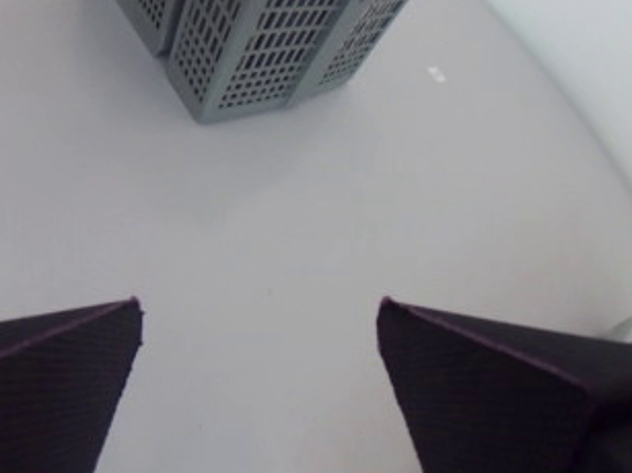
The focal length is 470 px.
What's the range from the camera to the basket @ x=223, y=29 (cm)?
22.0 centimeters

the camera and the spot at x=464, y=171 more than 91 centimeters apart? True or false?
False

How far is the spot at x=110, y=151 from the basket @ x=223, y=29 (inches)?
3.7 inches

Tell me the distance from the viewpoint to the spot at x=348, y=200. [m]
0.300 meters

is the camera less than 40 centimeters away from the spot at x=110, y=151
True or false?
True

